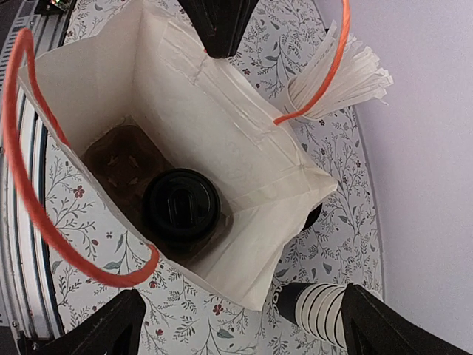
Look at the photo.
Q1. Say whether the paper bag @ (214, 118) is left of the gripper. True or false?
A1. True

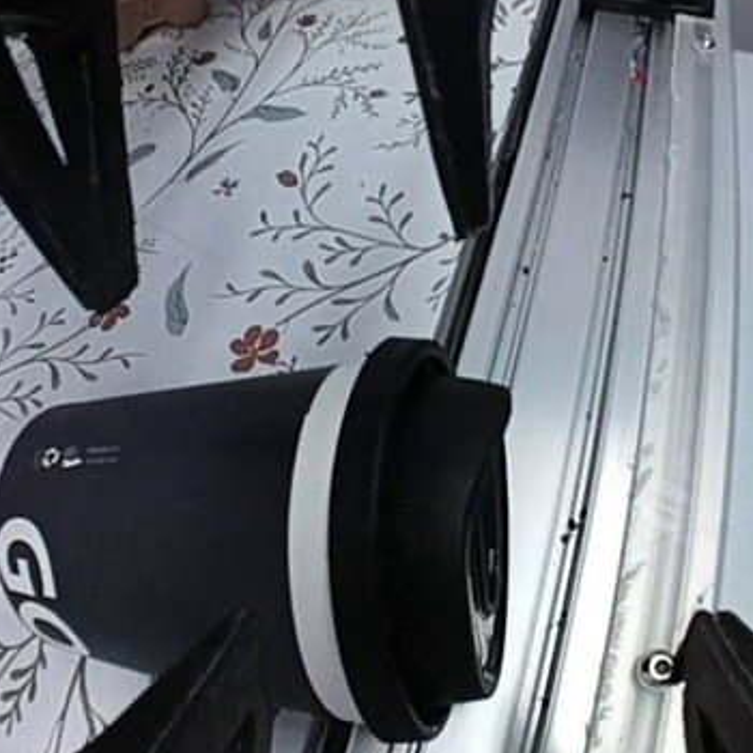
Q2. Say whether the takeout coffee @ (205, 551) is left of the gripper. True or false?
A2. True

